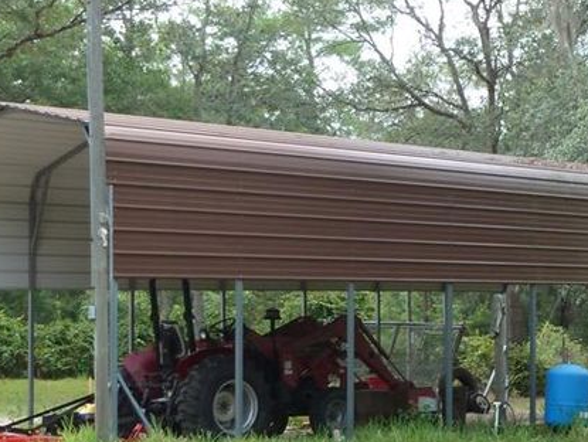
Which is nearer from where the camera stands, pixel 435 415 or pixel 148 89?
pixel 435 415

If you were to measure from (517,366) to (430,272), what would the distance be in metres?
9.08

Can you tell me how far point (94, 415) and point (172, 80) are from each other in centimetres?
1622

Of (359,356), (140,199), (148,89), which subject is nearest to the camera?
(140,199)

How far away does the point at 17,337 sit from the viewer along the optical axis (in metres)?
32.4

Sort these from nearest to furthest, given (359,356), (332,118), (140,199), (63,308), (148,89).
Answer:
(140,199) < (359,356) < (148,89) < (332,118) < (63,308)

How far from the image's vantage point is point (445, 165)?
48.5 feet

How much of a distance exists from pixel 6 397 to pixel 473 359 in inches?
331

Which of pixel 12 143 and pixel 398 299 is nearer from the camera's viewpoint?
pixel 12 143

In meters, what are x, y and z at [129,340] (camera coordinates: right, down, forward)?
(-1.98, 1.46, 16.00)

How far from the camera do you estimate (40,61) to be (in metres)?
23.7

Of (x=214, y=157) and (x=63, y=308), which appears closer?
(x=214, y=157)

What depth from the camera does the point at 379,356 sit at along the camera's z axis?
48.9ft

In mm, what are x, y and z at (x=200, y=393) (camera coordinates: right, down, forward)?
(-946, 1748, 13265)

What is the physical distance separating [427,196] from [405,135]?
15.0m

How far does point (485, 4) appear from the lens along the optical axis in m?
28.9

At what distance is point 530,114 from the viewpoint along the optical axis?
2230 centimetres

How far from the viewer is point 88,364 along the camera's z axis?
107 feet

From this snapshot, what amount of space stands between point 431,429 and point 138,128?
419cm

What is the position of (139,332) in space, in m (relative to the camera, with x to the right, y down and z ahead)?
(-3.28, 2.39, 28.14)

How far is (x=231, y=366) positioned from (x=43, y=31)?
11.9 meters

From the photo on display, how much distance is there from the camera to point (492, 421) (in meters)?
15.7

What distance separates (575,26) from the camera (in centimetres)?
1467
